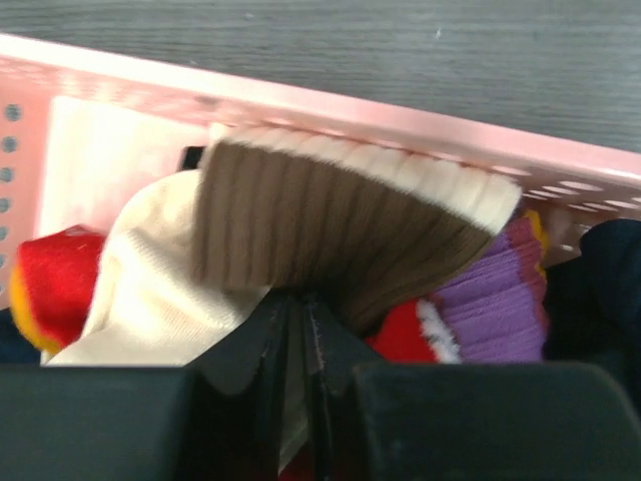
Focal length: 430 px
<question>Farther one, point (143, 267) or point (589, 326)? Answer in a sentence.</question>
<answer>The more distant is point (143, 267).</answer>
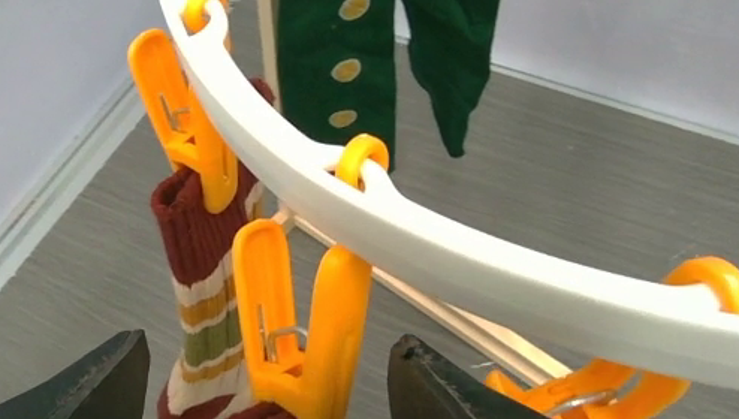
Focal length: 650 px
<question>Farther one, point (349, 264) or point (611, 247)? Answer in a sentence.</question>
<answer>The more distant is point (611, 247).</answer>
